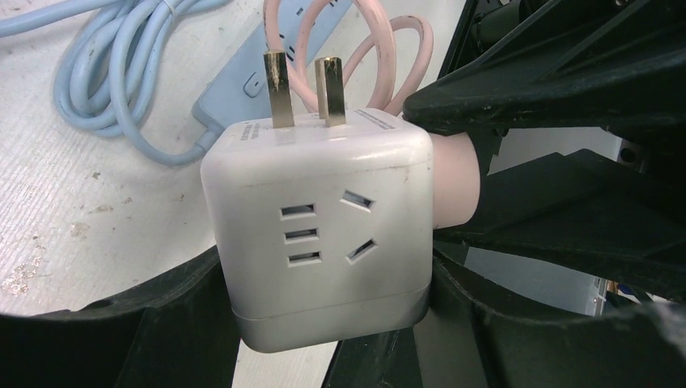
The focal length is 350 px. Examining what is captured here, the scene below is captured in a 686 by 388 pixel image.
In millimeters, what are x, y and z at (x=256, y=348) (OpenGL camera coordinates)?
(-20, -36, -84)

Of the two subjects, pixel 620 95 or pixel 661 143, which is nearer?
pixel 620 95

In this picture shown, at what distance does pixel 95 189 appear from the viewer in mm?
208

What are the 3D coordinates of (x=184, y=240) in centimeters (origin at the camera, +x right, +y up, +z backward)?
(-10.6, -2.9, -23.8)

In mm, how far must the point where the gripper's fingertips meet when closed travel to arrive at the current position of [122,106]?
134

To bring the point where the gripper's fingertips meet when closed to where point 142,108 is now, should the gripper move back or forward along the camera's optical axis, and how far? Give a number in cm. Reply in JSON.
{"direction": "forward", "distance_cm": 5.5}

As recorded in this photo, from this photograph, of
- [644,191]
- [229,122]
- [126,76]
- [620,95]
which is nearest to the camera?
[620,95]

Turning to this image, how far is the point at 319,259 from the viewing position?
0.087 meters

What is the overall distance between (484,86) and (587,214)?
0.057 m

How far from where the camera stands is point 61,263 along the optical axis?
199mm

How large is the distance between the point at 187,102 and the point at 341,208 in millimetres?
201

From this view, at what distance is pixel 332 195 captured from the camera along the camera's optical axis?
81 mm

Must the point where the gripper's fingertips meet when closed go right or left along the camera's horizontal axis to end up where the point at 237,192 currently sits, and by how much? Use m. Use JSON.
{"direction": "left", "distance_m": 0.018}

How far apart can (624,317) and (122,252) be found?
0.247 meters

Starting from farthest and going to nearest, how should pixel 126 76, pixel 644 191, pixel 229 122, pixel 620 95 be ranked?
pixel 229 122
pixel 126 76
pixel 644 191
pixel 620 95

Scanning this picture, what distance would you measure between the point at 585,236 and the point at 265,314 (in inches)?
3.88

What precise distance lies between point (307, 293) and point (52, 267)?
189mm

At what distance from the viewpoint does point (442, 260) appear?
0.347 feet

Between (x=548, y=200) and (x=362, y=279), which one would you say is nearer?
(x=362, y=279)

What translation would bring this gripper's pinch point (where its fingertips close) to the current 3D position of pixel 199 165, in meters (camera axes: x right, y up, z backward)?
(-0.093, 0.040, -0.094)

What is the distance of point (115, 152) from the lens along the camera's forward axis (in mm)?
215

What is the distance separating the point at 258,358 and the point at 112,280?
17.5 cm

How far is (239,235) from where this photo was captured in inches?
3.21

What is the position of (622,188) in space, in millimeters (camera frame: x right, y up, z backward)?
(95, 3, -117)

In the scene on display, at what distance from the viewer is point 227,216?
0.080m

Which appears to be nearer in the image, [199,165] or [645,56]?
[645,56]

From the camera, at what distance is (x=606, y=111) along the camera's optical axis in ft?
0.257
